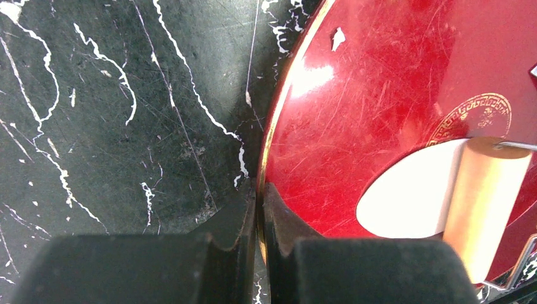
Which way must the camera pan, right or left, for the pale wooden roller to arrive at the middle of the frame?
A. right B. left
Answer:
A
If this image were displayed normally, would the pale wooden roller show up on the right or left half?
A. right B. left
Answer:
A
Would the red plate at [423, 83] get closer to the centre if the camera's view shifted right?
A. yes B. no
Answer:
A
